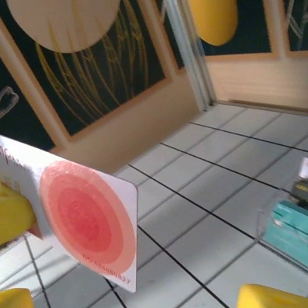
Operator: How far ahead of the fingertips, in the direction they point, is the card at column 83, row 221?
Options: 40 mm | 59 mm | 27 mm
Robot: 40 mm
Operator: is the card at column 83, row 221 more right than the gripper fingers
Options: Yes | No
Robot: No
